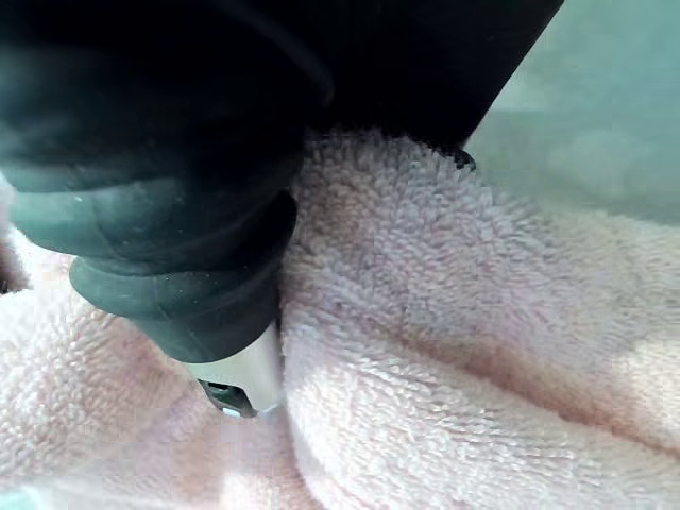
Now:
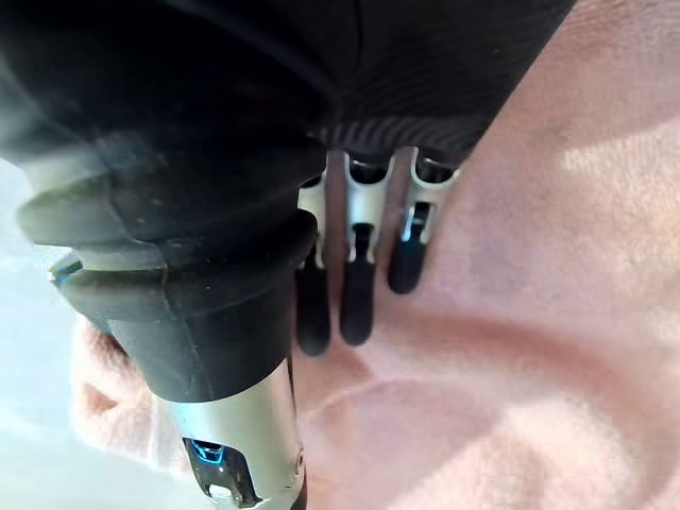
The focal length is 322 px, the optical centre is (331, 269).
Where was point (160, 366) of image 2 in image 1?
on the gripper
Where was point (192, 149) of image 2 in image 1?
on the gripper
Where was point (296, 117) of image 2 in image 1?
on the gripper
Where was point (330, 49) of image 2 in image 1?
on the gripper
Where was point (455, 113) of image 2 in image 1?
on the gripper
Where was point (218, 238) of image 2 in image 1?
on the gripper
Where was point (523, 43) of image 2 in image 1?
on the gripper
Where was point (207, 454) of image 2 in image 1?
on the gripper
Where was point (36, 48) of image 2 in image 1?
on the gripper
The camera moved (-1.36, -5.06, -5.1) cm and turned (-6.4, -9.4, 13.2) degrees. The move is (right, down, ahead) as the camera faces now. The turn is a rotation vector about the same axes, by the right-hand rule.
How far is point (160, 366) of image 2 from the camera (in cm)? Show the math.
Match in image 1: it moves with the camera, so can't triangulate
Depth by eye ≈ 7.0 cm
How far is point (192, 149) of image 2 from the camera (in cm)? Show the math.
Match in image 1: it moves with the camera, so can't triangulate
Depth by eye ≈ 4.7 cm
